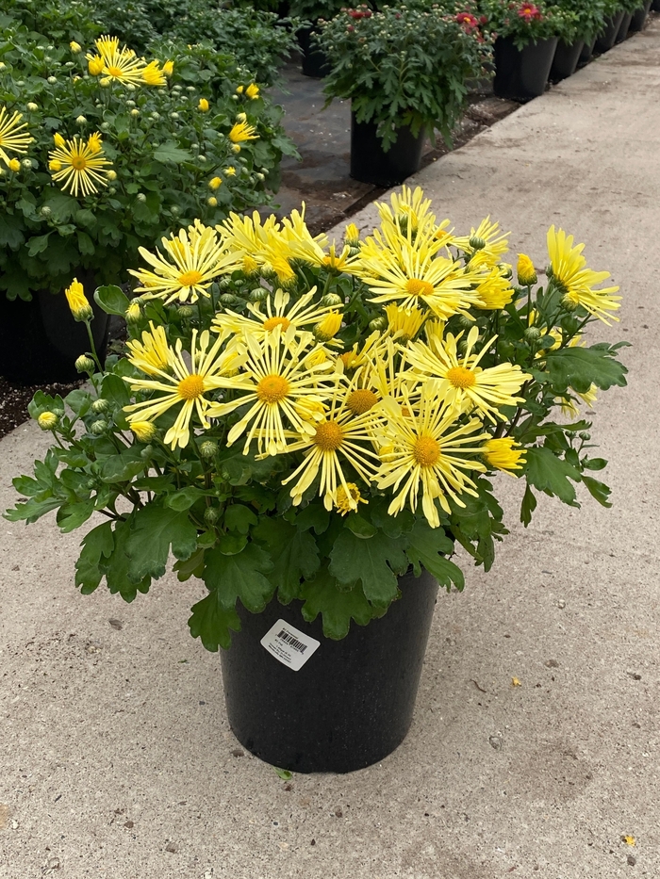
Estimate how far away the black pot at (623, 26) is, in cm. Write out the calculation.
Opposite edges: (629, 12), (619, 43)
True size ≈ 40.5 cm
Apparent size = √((629 − 619)² + (43 − 12)²) = 33 px
Focal length ≈ 840 px
Depth = focal length × true size ÷ apparent size = 840 × 40.5 ÷ 33 = 1030.9 cm
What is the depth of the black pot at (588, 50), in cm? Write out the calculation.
Opposite edges: (592, 39), (583, 65)
True size ≈ 30.8 cm
Apparent size = √((592 − 583)² + (65 − 39)²) = 28 px
Depth = focal length × true size ÷ apparent size = 840 × 30.8 ÷ 28 = 924.0 cm
